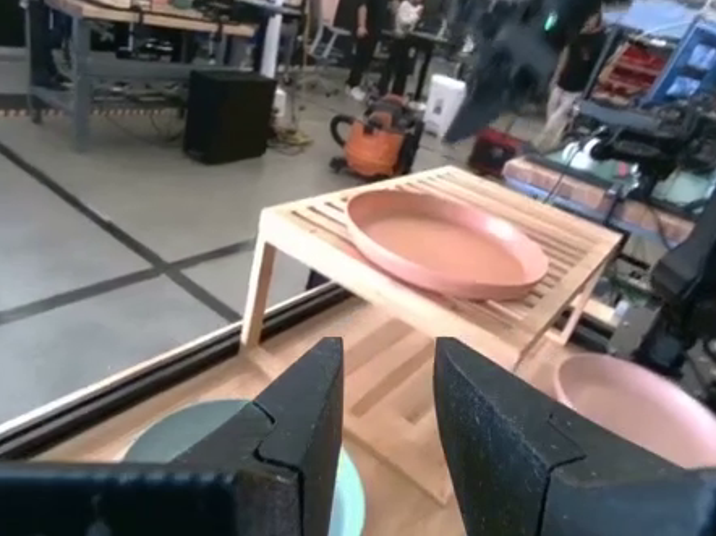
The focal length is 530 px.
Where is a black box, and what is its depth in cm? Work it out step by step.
Pixel: (230, 94)
Edges: (224, 163), (233, 71)
Apparent span = sqrt((233 - 224)^2 + (163 - 71)^2) = 92 px
Real span: about 59.6 cm
Depth = focal length * real span / apparent span = 530 * 59.6 / 92 = 343.3 cm
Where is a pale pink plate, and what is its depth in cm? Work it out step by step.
Pixel: (443, 243)
Edges: (348, 219), (543, 275)
Apparent span = sqrt((543 - 348)^2 + (275 - 219)^2) = 203 px
Real span: about 18.1 cm
Depth = focal length * real span / apparent span = 530 * 18.1 / 203 = 47.3 cm
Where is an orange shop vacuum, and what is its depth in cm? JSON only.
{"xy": [381, 144], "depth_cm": 358.7}
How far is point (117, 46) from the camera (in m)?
3.281
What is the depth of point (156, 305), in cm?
205.7
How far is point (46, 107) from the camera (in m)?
3.682
